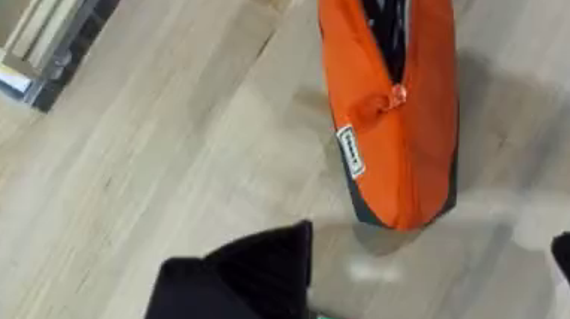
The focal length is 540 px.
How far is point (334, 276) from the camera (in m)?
0.43
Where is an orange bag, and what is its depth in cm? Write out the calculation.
Position in the image: (387, 26)
Edge pixels: (327, 78), (453, 72)
Size in the image = sqrt((453 - 327)**2 + (78 - 72)**2) = 126 px
Actual size ~ 9.0 cm
Distance = focal length * actual size / size in the image = 540 * 9.0 / 126 = 38.6 cm
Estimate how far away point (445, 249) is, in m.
0.42
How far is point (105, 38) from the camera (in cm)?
48.4
